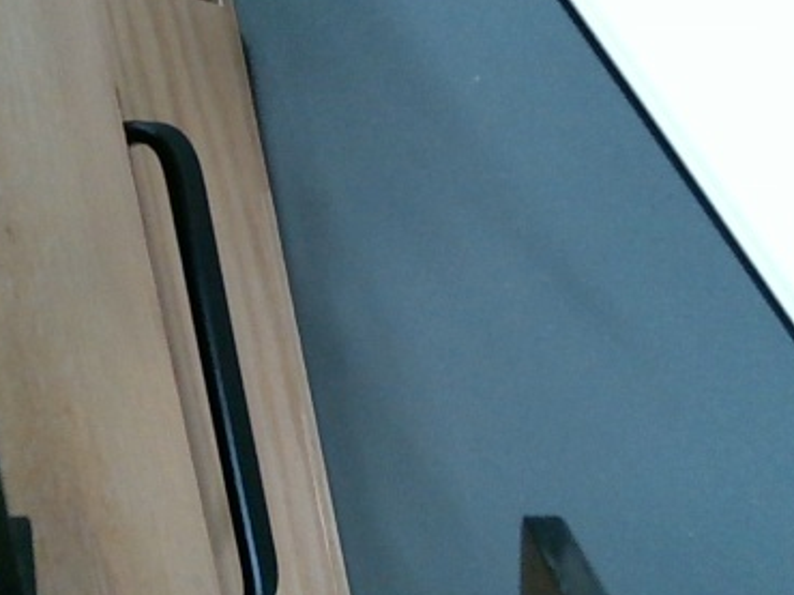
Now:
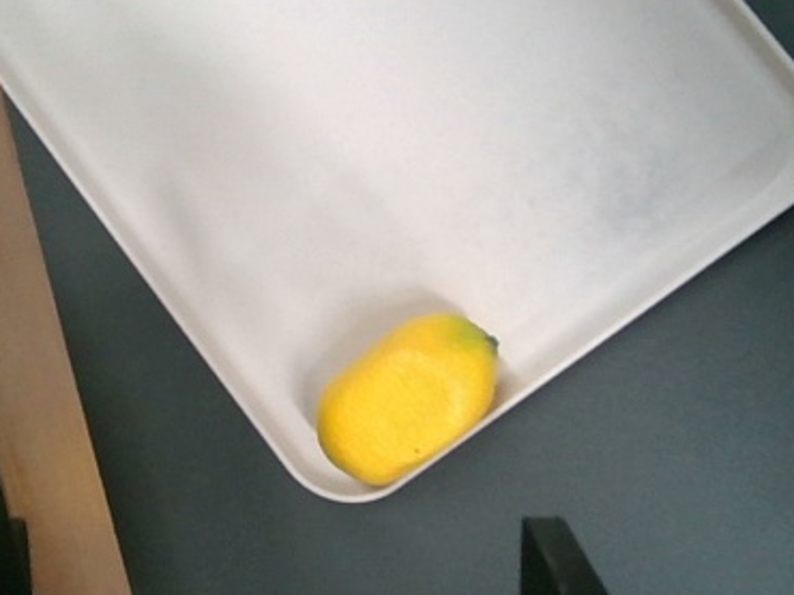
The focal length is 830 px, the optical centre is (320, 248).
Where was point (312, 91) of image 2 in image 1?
out of view
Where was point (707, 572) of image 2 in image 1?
out of view
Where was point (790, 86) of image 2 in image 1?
out of view
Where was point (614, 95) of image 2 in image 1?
out of view
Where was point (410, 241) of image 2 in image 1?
out of view
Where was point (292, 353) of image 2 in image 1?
out of view
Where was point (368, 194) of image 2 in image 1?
out of view
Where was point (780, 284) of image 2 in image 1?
out of view
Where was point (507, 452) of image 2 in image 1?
out of view
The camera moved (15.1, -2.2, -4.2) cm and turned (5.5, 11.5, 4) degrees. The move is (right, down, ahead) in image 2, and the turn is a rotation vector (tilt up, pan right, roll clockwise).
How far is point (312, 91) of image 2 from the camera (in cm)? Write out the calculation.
In image 1: out of view, so can't triangulate
Depth by eye ≈ 37.1 cm
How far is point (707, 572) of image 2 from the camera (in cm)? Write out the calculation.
In image 1: out of view, so can't triangulate
Depth by eye ≈ 35.5 cm
